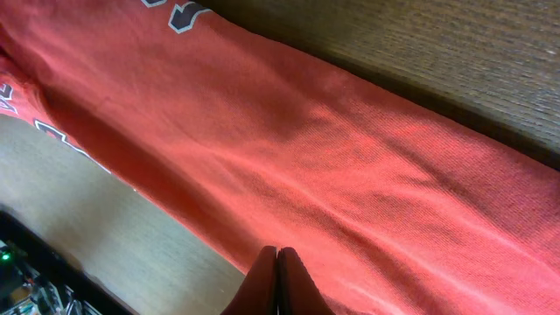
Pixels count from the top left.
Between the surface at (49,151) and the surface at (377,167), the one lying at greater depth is the surface at (49,151).
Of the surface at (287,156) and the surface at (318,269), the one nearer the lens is the surface at (287,156).
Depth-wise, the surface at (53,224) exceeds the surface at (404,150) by 27 cm.
